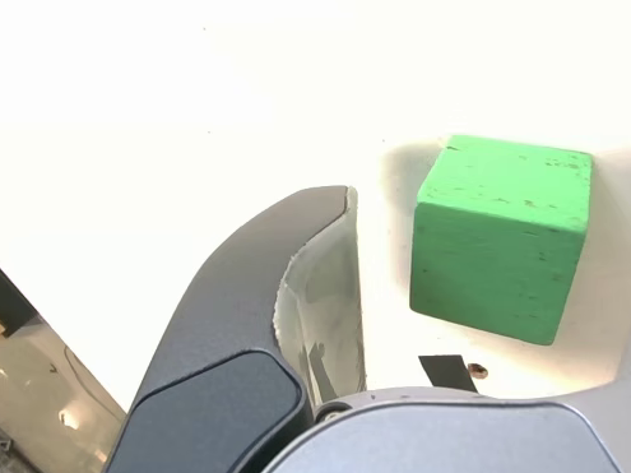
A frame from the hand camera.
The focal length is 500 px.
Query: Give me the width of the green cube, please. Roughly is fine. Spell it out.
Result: four centimetres
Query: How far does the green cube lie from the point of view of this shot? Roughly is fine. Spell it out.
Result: twelve centimetres
